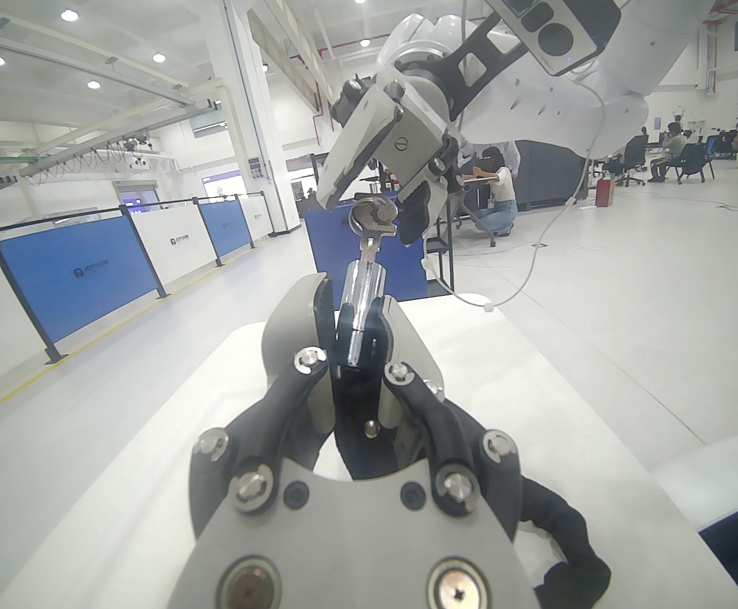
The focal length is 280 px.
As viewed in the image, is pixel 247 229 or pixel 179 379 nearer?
pixel 179 379

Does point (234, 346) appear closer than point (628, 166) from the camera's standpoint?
Yes

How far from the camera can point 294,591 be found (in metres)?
0.048

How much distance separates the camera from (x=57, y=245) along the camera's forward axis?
2116 mm

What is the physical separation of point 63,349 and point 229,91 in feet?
14.126

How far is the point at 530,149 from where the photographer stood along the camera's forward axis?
3907 mm

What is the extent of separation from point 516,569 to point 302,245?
4.840 metres

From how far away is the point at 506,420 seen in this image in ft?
0.999

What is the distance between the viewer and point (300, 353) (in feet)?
0.285

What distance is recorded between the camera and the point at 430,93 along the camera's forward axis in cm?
18.4

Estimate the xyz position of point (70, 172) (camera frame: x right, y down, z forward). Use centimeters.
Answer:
(-516.3, -240.3, 454.3)

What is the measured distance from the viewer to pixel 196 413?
40.5cm

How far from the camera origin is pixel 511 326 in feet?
1.539

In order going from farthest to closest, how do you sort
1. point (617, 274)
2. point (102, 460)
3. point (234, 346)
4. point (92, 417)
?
point (617, 274), point (92, 417), point (102, 460), point (234, 346)

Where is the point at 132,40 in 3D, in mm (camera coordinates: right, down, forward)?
(-2895, -3410, 3138)

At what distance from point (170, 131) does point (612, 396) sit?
25.011 feet

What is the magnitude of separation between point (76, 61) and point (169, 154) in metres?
2.761

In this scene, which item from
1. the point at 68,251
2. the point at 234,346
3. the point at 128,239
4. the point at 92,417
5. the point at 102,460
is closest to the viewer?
the point at 234,346

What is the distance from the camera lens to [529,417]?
301 millimetres

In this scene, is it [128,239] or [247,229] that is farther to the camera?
[247,229]

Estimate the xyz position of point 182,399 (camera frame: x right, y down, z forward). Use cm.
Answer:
(-28.5, 15.4, 43.9)

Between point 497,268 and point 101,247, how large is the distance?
11.983 feet

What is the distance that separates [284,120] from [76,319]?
5558 millimetres
